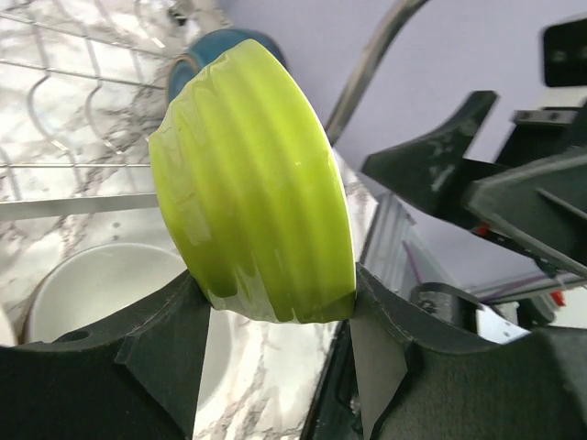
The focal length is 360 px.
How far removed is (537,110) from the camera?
9.52 inches

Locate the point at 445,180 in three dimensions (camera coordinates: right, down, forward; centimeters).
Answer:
(10.9, -3.3, 26.3)

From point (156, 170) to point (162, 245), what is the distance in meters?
0.249

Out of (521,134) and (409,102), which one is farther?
(409,102)

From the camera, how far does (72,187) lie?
301mm

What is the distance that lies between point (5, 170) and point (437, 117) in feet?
1.798

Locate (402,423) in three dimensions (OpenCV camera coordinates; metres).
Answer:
(0.021, 0.040, 0.072)

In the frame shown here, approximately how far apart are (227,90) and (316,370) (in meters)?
0.380

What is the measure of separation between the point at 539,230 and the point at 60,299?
252 mm

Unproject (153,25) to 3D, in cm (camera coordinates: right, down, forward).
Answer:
(-17.3, -24.1, 43.0)

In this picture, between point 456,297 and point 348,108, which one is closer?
point 348,108

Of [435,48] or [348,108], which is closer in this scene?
[348,108]

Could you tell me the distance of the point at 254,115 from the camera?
0.095 metres

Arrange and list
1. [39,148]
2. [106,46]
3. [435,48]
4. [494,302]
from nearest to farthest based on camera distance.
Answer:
1. [39,148]
2. [106,46]
3. [435,48]
4. [494,302]

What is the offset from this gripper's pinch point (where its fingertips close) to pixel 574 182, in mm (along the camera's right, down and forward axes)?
(134, -38, 14)

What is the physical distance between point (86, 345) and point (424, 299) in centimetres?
39.4

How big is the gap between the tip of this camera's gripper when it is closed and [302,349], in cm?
29.2

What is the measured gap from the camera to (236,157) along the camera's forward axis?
9.4 cm

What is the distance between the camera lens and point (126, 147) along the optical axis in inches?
13.69

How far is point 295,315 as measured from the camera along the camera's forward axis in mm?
118

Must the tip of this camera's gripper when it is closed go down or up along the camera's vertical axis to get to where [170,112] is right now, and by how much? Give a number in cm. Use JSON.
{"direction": "up", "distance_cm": 5.4}

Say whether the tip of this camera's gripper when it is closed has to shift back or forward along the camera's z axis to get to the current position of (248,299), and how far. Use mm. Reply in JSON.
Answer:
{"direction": "back", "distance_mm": 33}

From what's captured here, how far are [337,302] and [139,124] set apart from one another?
33.3 centimetres

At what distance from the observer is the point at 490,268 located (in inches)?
27.91

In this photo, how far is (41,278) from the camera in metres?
0.263

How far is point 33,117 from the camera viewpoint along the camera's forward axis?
0.298m

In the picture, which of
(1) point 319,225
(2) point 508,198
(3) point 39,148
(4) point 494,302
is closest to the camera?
(1) point 319,225
